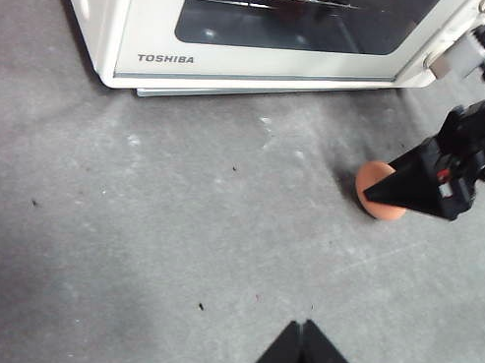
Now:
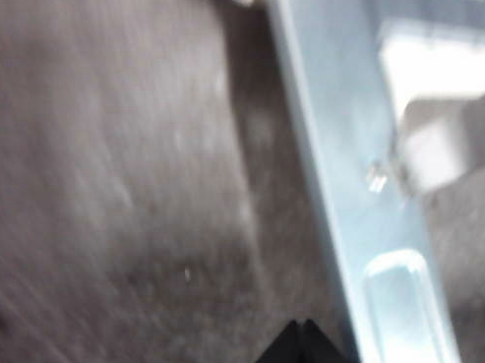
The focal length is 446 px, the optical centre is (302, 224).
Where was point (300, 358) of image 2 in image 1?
on the gripper
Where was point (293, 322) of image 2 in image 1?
on the gripper
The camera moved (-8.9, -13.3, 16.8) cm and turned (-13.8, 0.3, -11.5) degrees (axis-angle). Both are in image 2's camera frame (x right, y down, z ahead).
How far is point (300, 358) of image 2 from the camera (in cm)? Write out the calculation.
Match in image 1: it moves with the camera, so can't triangulate
Depth ≈ 10.3 cm
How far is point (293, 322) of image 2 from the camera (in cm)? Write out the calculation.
Match in image 1: it moves with the camera, so can't triangulate
Depth ≈ 12.1 cm
